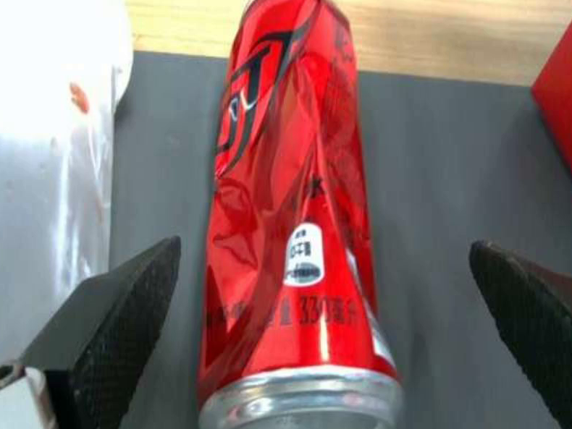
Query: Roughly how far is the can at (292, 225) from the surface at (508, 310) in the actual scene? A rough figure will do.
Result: approximately 7 cm
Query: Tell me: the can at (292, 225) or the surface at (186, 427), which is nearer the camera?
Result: the can at (292, 225)
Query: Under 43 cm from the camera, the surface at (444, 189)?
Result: yes
